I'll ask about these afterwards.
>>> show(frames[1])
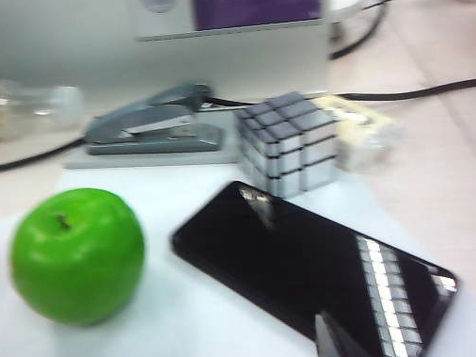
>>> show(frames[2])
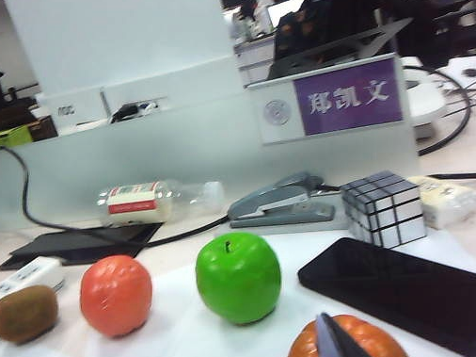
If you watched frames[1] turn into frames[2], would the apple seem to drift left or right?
right
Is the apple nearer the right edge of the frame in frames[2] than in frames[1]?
yes
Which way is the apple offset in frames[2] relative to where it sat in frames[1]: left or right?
right
